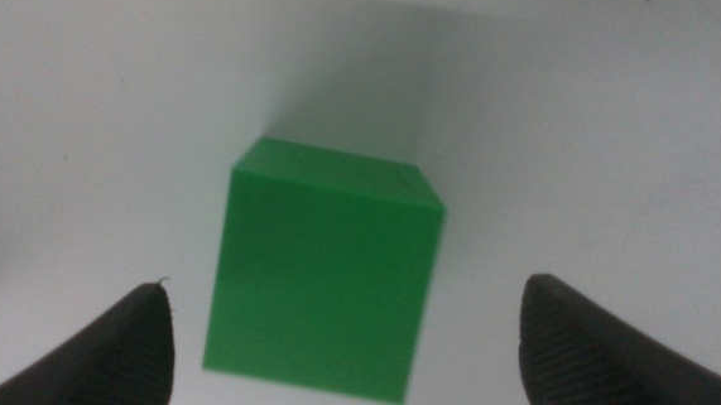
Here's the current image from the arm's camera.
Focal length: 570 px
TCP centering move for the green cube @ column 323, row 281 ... left 5 mm / up 1 mm
